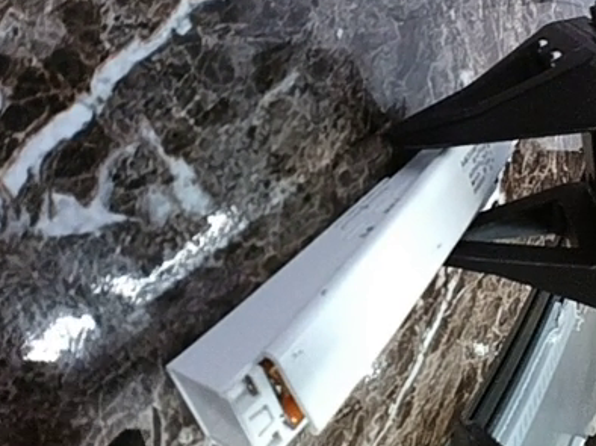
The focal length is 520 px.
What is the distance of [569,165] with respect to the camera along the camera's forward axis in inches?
15.82

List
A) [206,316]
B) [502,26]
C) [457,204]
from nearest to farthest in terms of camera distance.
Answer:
[206,316], [457,204], [502,26]

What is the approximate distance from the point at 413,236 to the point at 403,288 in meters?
0.016

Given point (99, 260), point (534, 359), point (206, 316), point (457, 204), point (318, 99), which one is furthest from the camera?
point (534, 359)

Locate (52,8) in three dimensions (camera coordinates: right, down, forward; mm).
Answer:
(-50, -42, 90)

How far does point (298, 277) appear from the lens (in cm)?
13.7

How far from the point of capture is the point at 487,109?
0.487ft

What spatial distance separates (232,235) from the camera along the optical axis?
0.132 meters

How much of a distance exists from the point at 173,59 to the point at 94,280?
5.3 centimetres

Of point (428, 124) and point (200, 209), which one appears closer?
point (200, 209)

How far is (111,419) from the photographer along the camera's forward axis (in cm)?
10.9

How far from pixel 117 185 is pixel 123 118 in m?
0.014

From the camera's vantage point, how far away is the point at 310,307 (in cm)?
12.2

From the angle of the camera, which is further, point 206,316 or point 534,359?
point 534,359

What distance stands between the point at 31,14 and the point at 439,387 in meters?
0.226

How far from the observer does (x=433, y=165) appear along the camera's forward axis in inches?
6.53

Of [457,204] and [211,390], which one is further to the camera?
[457,204]

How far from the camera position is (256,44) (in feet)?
0.432

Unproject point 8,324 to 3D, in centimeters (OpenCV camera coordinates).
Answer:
(-5.7, 2.1, 9.1)

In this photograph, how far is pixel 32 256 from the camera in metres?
0.094

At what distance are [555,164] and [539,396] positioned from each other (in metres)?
0.189

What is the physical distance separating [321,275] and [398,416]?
110 mm

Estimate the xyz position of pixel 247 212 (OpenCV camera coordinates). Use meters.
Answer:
(-0.013, -0.003, 0.135)
